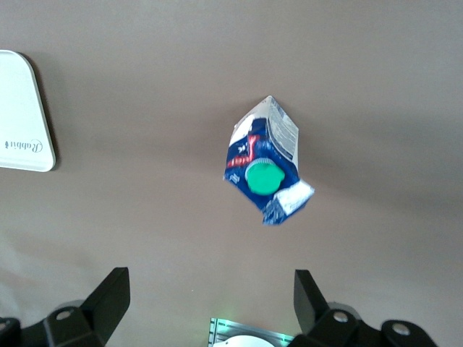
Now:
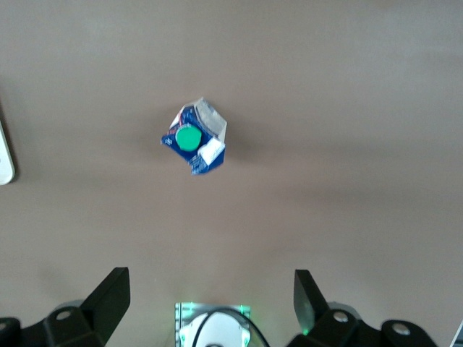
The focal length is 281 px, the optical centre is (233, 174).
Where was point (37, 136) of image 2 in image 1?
[78, 123]
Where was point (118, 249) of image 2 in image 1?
[155, 253]
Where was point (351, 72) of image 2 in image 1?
out of view
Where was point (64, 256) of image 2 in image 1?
[101, 251]
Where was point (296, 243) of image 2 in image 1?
[362, 283]
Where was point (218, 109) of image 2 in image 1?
[289, 112]
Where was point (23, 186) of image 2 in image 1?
[64, 175]
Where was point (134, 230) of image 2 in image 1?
[174, 237]
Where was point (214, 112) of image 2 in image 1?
[284, 116]
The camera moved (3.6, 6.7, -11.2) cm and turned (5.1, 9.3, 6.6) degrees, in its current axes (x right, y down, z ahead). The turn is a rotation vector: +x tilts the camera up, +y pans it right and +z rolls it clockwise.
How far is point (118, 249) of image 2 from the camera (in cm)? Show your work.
In image 1: (155, 253)
Lens distortion: small
Without the rotation = (155, 253) rotated by (-5.1, -9.3, -6.6) degrees = (112, 299)
Disparity in y = 299 - 249 = 50 px
Pixels from centre = 299 - 174 = 125 px
Depth = (focal length * move down - pixels from centre * move ahead) / disparity = (281 * 6.7 - 125 * (-11.2)) / 50 = (1882.7 - (-1400)) / 50 = 3282.7 / 50 = 65.7 cm
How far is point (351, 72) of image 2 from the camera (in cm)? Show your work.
In image 1: out of view, so can't triangulate
Depth by eye: about 52.4 cm
